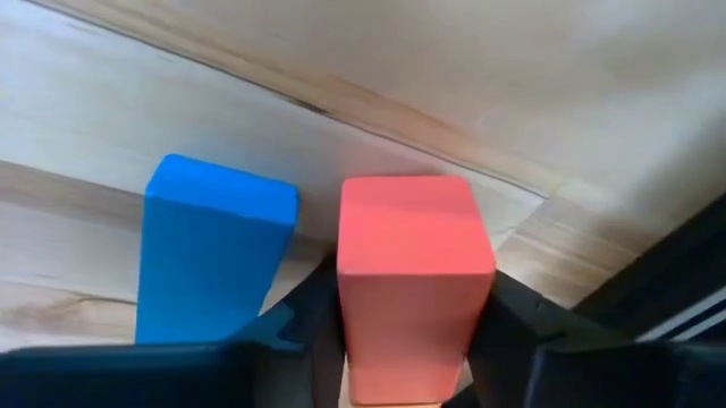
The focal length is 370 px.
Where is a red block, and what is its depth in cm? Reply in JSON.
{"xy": [414, 272], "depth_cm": 7.1}
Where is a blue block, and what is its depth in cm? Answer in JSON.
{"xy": [210, 249], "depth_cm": 8.1}
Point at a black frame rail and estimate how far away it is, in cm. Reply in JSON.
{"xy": [669, 306], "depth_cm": 11.8}
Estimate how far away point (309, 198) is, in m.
0.09
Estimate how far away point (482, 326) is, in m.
0.08
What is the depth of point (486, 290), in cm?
7.6
